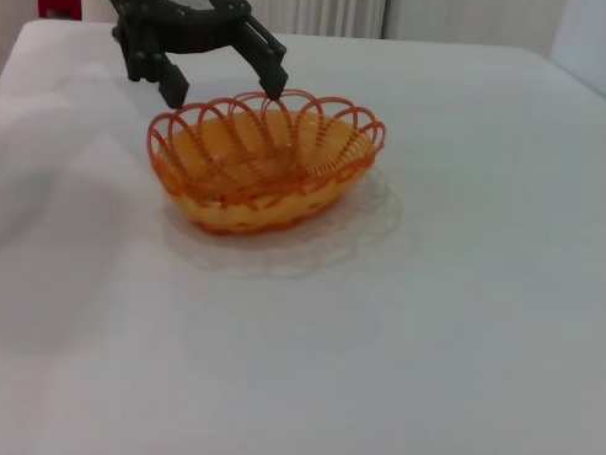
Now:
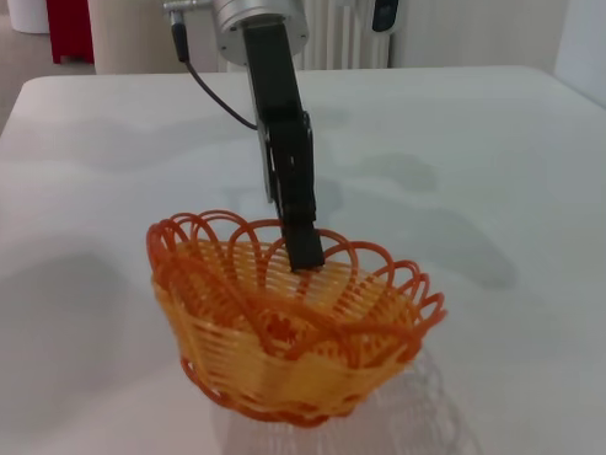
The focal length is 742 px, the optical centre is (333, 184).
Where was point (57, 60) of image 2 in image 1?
[42, 14]
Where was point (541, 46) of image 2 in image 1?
[536, 29]
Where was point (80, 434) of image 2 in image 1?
[84, 352]
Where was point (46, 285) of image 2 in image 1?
[48, 215]
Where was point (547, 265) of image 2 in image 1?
[537, 230]
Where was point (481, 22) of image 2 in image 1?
[477, 3]
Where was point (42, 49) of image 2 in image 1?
[28, 2]
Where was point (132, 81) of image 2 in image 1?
hidden
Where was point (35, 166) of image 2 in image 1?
[35, 103]
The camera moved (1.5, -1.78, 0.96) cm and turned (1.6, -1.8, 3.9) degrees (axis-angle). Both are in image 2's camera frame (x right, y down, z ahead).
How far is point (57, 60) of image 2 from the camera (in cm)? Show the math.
Match in image 1: (42, 14)
Lens distortion: small
Without the rotation = (42, 14) rotated by (-1.6, 1.8, -3.9) degrees = (60, 57)
Shift in x = 60 - 57 = 3 px, too small to triangulate
Estimated depth ≈ 329.4 cm
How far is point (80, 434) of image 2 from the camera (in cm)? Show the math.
Match in image 1: (84, 352)
Lens distortion: small
Without the rotation = (84, 352) rotated by (-1.6, 1.8, -3.9) degrees = (121, 388)
Shift in y = 388 - 434 = -46 px
Pixels from centre = 388 - 184 = 204 px
Depth = (focal length × move down - pixels from centre × move ahead) / shift = (742 × (-1.78) - 204 × 0.96) / (-46) = (-1320.76 - 195.84) / (-46) = -1516.6 / (-46) = 33.0 cm
